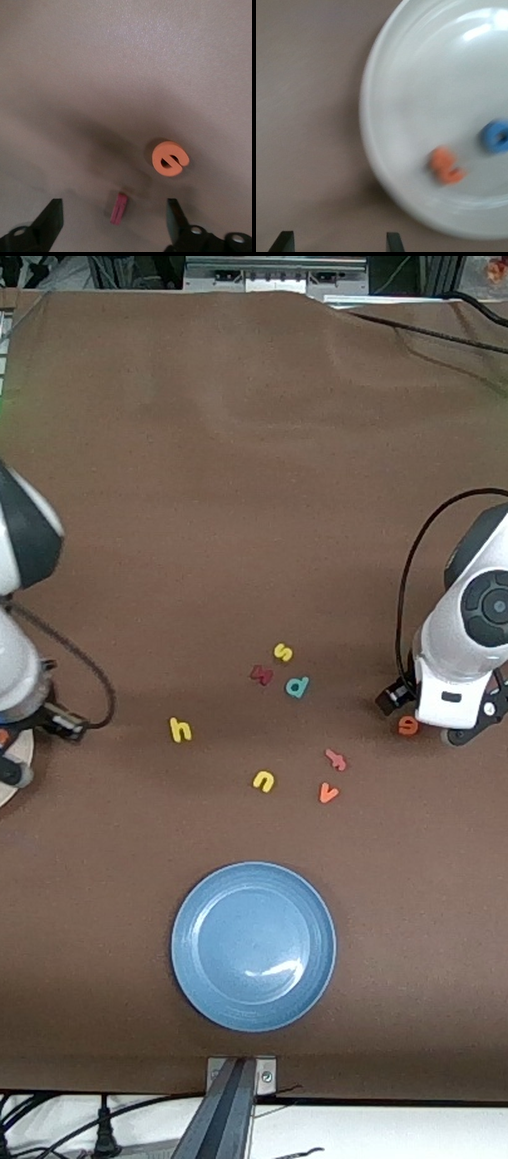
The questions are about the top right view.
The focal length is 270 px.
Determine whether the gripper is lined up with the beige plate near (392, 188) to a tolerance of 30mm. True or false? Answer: false
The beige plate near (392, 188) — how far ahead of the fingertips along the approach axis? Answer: That'd be 35mm.
